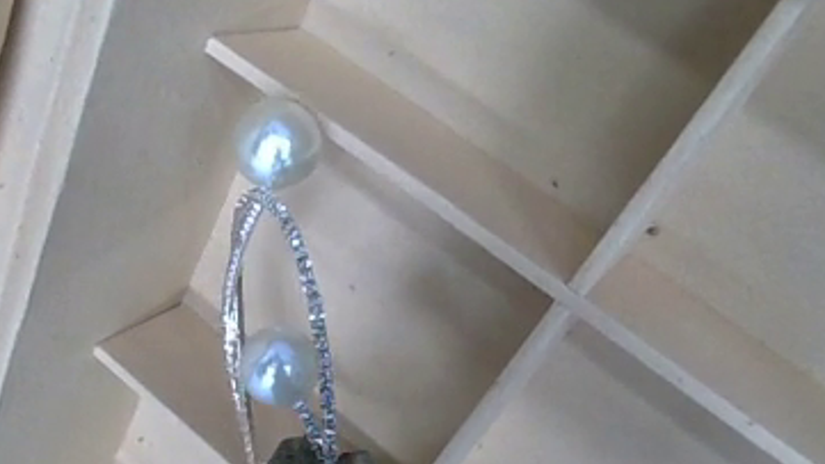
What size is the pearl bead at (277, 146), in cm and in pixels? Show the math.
Real size ≈ 1.5 cm
Edges: (277, 99), (277, 188)
Size in the image = 188 − 99 = 89 px
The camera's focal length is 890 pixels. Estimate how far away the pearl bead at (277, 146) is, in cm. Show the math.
Distance from the camera = focal length × real size / size in the image = 890 × 1.5 / 89 = 15.0 cm
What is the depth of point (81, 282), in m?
0.181
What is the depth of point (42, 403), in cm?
20.2
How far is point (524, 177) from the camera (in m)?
0.170
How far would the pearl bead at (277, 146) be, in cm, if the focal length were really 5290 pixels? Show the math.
Distance from the camera = focal length × real size / size in the image = 5290 × 1.5 / 89 = 89.2 cm
